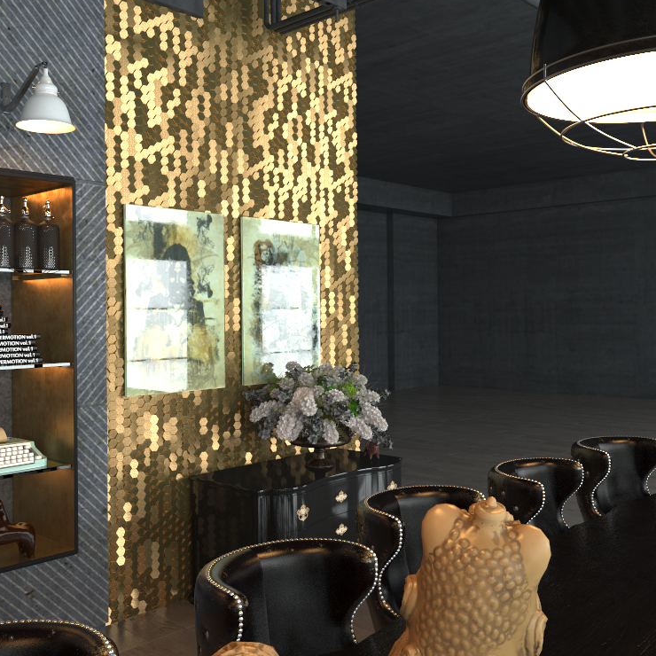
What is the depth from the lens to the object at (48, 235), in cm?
382.7
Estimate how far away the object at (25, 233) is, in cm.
374.4
